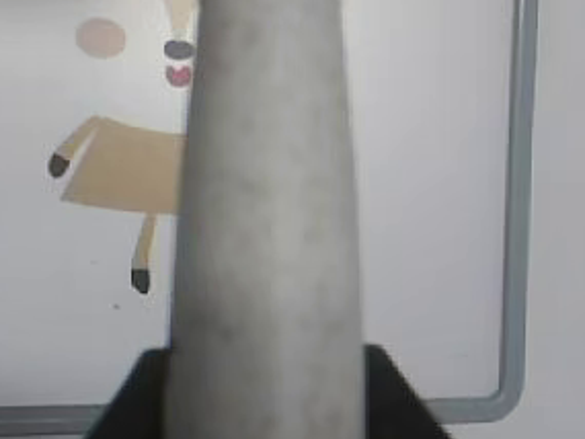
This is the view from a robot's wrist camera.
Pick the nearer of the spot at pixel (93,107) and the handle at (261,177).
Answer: The handle at (261,177)
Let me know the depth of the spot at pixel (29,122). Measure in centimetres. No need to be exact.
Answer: 27 cm
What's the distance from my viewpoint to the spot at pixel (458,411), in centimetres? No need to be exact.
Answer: 30 cm
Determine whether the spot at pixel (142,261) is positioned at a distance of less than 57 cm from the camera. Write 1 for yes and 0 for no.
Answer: 1
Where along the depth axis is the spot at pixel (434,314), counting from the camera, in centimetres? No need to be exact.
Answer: 30 cm
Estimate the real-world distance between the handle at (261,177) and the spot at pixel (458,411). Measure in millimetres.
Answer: 220 mm
